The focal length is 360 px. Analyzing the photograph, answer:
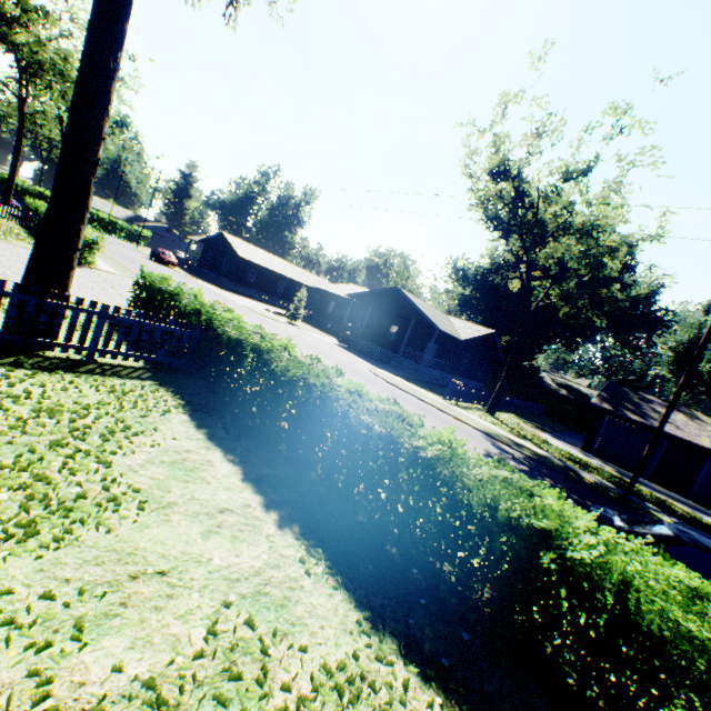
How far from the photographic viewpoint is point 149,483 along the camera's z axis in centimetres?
466

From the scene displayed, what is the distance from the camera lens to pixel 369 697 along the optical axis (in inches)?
120

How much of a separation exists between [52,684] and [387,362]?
28.8m

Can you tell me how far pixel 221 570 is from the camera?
12.4 feet

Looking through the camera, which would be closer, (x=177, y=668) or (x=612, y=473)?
(x=177, y=668)

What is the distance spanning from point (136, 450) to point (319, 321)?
40.4 metres

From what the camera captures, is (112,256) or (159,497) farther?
(112,256)

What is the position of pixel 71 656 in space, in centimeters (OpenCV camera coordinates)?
(-206, 218, 258)

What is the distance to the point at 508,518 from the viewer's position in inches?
166

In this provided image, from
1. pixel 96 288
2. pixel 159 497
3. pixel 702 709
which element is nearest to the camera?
pixel 702 709

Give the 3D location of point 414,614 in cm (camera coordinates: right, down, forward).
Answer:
(71, 310, 424)

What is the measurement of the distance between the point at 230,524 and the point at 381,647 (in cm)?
221

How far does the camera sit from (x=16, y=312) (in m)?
6.65

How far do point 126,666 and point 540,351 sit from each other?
5761 centimetres

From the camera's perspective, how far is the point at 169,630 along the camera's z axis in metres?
3.01

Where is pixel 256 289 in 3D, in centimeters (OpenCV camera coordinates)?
(-1356, -902, 4850)

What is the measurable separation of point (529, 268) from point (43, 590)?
2745 centimetres

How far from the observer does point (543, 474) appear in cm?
1382

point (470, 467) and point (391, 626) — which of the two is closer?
point (391, 626)

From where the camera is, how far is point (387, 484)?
545 cm

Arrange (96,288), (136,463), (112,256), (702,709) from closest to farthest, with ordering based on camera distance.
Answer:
(702,709), (136,463), (96,288), (112,256)

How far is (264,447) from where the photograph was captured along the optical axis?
22.8ft

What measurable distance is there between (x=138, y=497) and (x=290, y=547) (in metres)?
1.95
